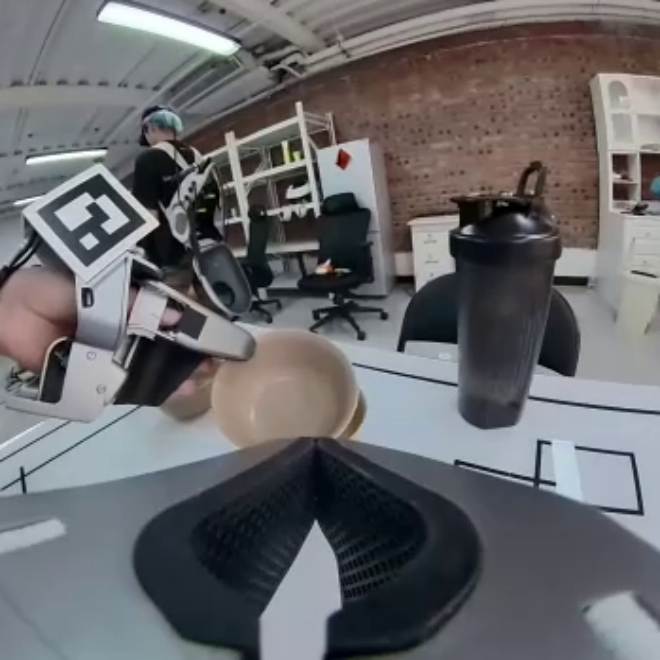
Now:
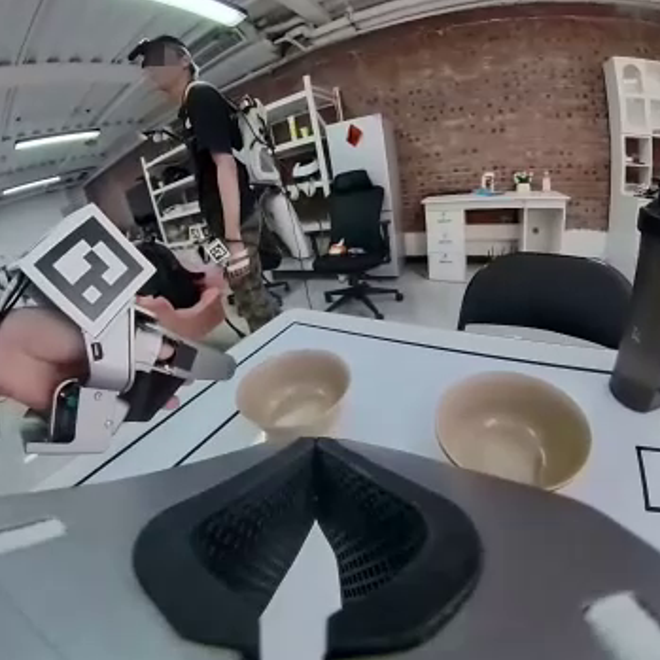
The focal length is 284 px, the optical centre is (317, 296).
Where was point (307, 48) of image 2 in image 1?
[301, 74]
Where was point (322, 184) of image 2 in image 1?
[313, 206]
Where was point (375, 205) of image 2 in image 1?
[362, 226]
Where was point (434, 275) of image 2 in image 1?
hidden
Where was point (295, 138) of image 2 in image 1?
[289, 162]
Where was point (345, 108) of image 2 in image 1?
[337, 133]
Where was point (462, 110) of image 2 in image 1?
[450, 133]
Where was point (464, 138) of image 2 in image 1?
[452, 160]
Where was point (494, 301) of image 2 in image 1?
[430, 319]
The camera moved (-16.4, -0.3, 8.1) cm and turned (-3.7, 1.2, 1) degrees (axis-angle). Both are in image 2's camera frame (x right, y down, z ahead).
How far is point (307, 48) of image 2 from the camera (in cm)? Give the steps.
Match in image 1: (301, 74)
Lens distortion: too large to triangulate
Depth ≈ 243.1 cm
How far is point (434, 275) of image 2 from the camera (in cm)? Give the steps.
Match in image 1: hidden, so can't triangulate
Depth ≈ 255.6 cm
